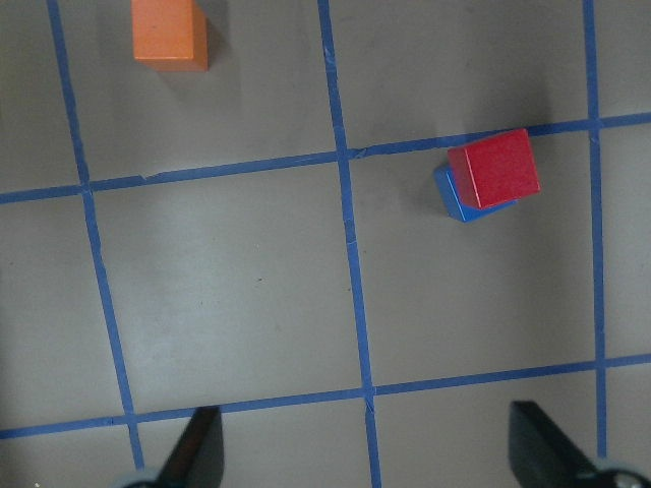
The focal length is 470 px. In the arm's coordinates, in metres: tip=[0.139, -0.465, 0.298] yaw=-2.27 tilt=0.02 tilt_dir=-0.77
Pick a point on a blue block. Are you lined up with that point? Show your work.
Blue block: pixel (462, 212)
Where the gripper would land: (340, 274)
Error right in the image ≈ 0.103 m
Error up in the image ≈ 0.059 m
Image right, in the arm's axes = (cos(yaw), sin(yaw)) = (cos(-2.27), sin(-2.27)) = (-0.644, -0.765)
Image up, in the arm's axes = (-sin(yaw), cos(yaw)) = (0.765, -0.644)
Move = error right × image right + error up × image up = 0.103 × (-0.644, -0.765) + 0.059 × (0.765, -0.644) = (-0.021, -0.117) m
Target = tip + move = (0.139, -0.465) + (-0.021, -0.117) = (0.118, -0.582) m
Length of the move = √((-0.021)² + (-0.117)²) = 0.119 m
Lined up (within 0.02 m)? 0.119 ≥ 0.02, so no
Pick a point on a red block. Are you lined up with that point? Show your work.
Red block: pixel (493, 168)
Where the gripper would land: (340, 274)
Error right in the image ≈ 0.113 m
Error up in the image ≈ 0.094 m
Image right, in the arm's axes = (cos(yaw), sin(yaw)) = (cos(-2.27), sin(-2.27)) = (-0.644, -0.765)
Image up, in the arm's axes = (-sin(yaw), cos(yaw)) = (0.765, -0.644)
Move = error right × image right + error up × image up = 0.113 × (-0.644, -0.765) + 0.094 × (0.765, -0.644) = (-0.001, -0.147) m
Target = tip + move = (0.139, -0.465) + (-0.001, -0.147) = (0.138, -0.612) m
Length of the move = √((-0.001)² + (-0.147)²) = 0.147 m
Lined up (within 0.02 m)? 0.147 ≥ 0.02, so no
